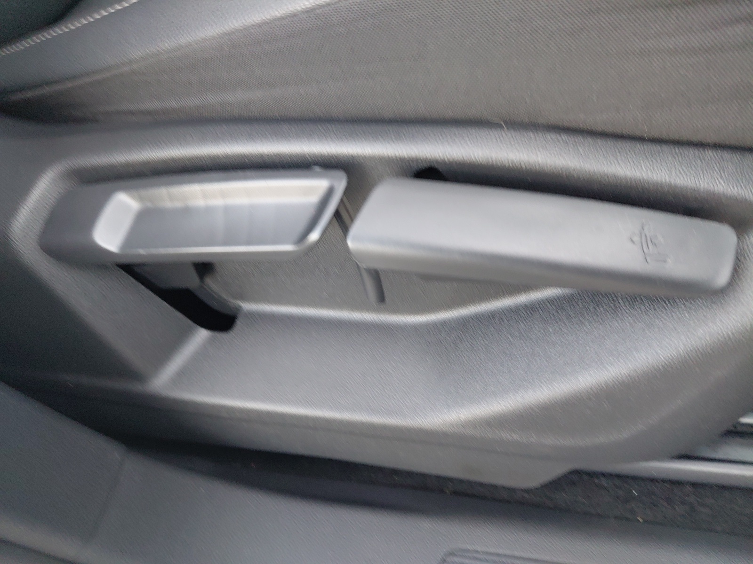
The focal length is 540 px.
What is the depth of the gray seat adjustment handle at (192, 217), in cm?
27.2
